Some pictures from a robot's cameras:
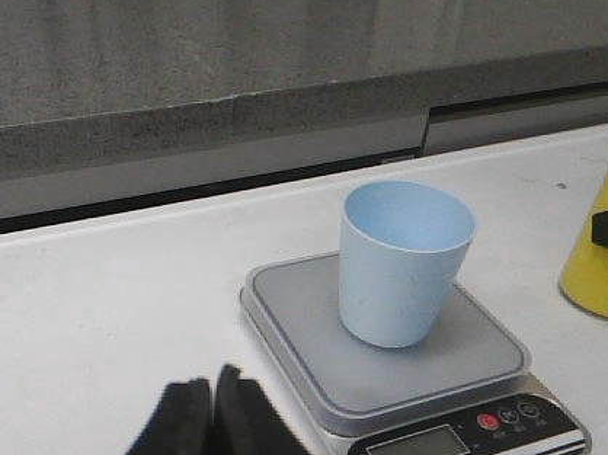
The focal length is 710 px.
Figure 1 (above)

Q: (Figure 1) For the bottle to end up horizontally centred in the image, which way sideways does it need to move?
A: left
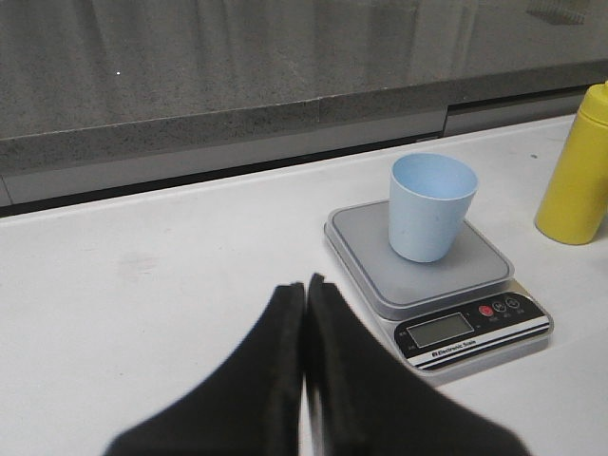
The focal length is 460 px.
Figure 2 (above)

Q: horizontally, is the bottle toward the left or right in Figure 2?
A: right
